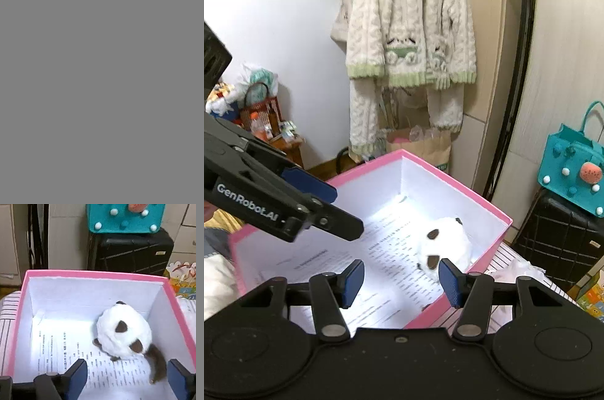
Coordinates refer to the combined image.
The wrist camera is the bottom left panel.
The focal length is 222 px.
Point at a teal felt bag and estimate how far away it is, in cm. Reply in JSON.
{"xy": [127, 210], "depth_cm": 74.8}
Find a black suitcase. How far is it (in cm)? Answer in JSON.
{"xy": [132, 250], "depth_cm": 85.2}
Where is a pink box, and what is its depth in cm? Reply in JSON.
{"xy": [185, 330], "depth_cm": 26.7}
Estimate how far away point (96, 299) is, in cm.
32.5
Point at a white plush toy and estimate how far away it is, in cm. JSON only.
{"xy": [123, 333], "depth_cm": 29.2}
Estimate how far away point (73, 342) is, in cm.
33.4
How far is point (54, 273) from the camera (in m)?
0.281
